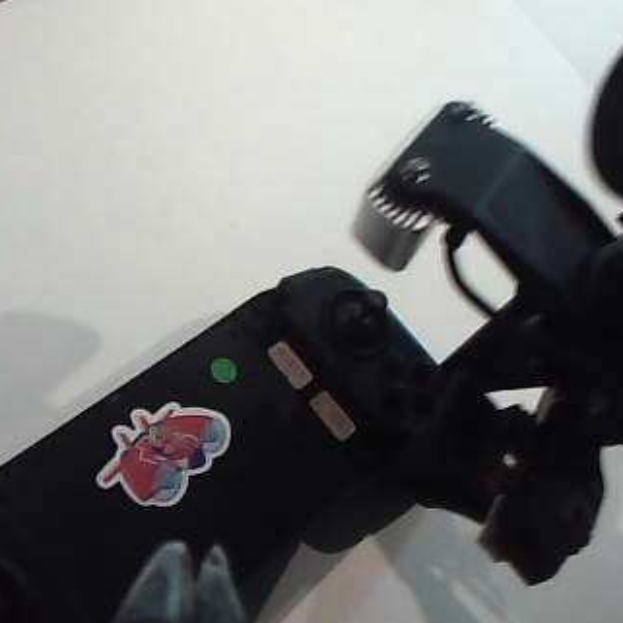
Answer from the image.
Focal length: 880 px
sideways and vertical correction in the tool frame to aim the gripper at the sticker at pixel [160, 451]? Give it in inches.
Left 1.4 inches / down 5.7 inches.
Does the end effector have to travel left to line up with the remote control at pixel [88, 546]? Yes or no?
Yes.
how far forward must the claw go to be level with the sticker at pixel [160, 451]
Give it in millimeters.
177 millimeters.
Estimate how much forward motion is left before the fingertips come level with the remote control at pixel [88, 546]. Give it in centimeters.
14.2 centimeters.
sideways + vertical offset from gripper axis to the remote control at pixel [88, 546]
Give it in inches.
Left 2.2 inches / down 6.0 inches.
